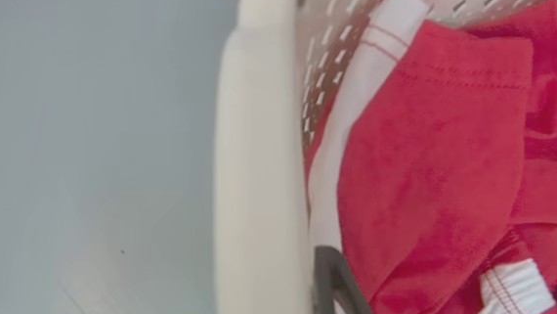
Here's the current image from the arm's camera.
* **the spot at [455, 57] depth from viewpoint (cm):** 13.9
* **the spot at [460, 174] camera depth (cm):** 13.6
* **the spot at [185, 134] depth value (cm):** 18.1
* **estimated depth of the spot at [403, 303] (cm):** 13.8
